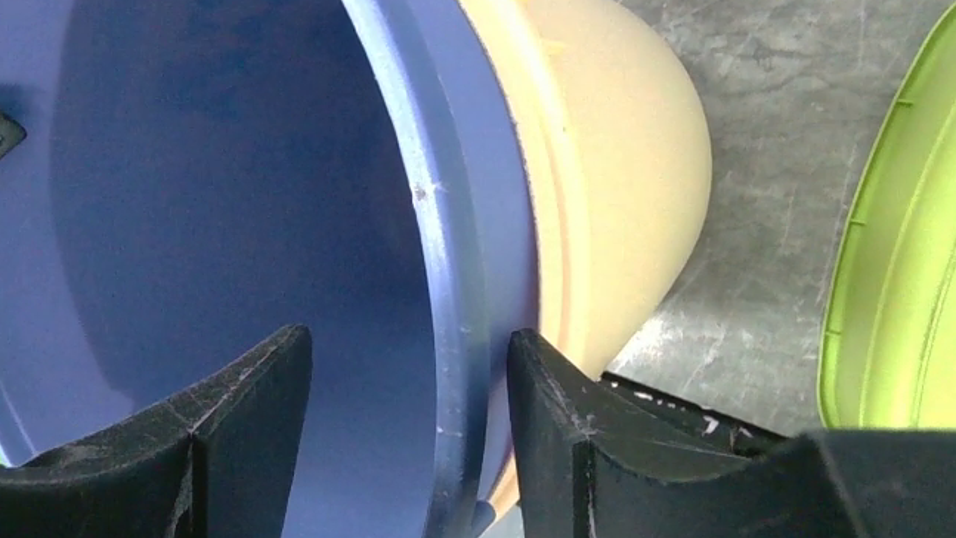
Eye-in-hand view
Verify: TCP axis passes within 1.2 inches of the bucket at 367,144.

No.

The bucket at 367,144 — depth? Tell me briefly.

Approximately 12.1 inches.

